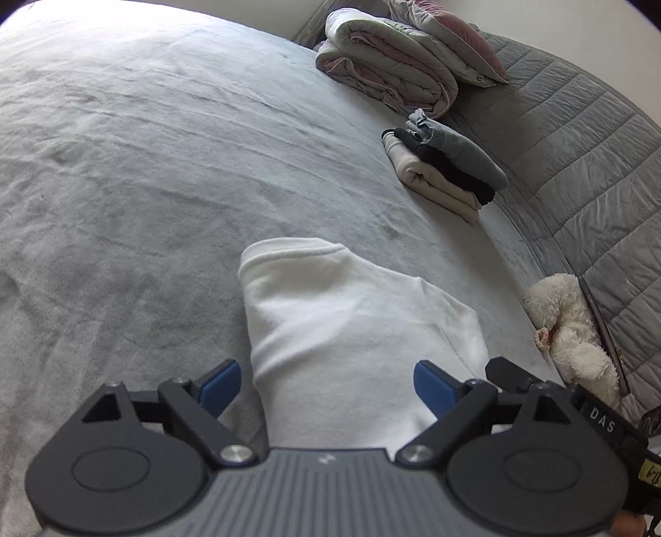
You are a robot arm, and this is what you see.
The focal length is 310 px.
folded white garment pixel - 351,326
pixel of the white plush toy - 574,330
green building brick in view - No.
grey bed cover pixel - 144,174
